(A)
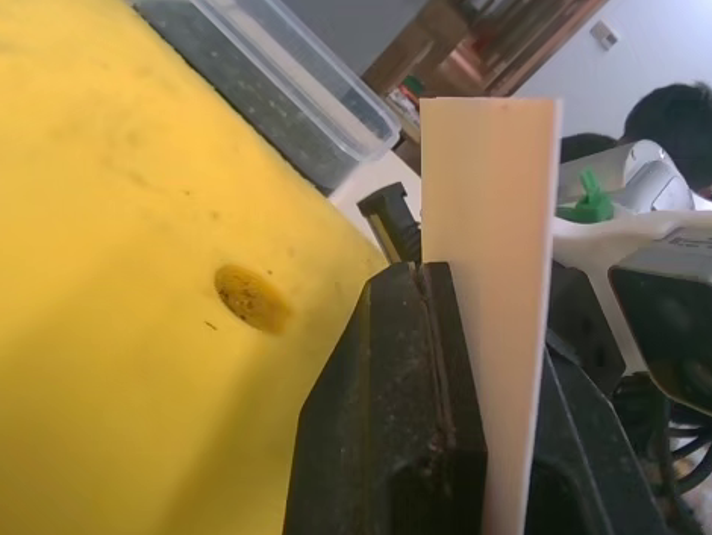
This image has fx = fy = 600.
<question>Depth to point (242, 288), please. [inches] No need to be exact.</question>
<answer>Maybe 11 in.</answer>
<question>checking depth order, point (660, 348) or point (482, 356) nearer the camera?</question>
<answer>Point (482, 356), it seems.</answer>
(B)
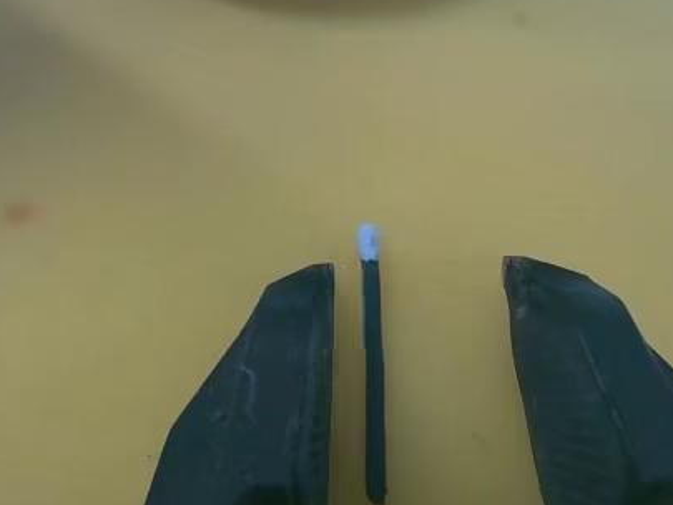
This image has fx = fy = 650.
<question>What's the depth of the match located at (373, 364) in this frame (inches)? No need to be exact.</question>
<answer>Depth: 4 in.</answer>
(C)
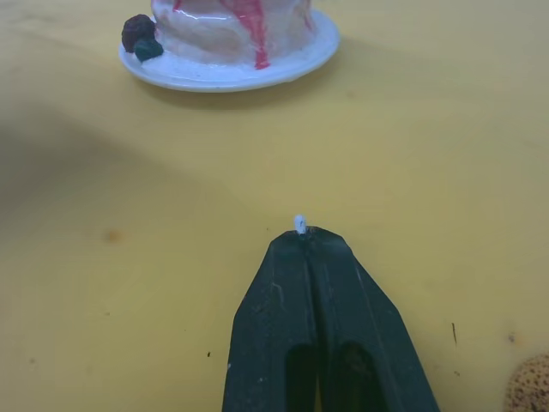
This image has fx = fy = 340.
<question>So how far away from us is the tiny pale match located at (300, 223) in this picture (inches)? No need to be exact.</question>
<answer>About 4 in from the camera.</answer>
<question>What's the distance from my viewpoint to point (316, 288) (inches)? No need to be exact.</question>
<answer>Close to 3 in.</answer>
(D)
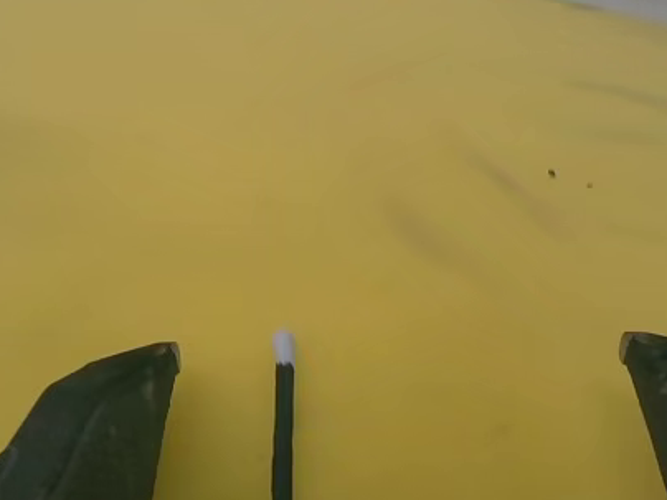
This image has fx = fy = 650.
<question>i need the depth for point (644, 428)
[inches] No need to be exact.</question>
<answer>Approximately 4 in.</answer>
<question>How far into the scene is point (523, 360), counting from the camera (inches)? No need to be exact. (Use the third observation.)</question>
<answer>I'd estimate 3 in.</answer>
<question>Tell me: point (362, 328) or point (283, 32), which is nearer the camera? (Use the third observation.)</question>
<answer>Point (362, 328), I think.</answer>
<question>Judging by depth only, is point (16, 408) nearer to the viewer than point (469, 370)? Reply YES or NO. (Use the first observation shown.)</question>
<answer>NO</answer>
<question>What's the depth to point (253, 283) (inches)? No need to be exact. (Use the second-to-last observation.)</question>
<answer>It's roughly 3 in from the lens.</answer>
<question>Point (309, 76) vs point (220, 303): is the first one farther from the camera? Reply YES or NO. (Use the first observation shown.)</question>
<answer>YES</answer>
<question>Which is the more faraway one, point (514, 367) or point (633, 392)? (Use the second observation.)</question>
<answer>Point (514, 367) is further.</answer>
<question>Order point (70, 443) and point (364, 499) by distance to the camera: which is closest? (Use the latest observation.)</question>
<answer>Point (70, 443) is nearer the lens.</answer>
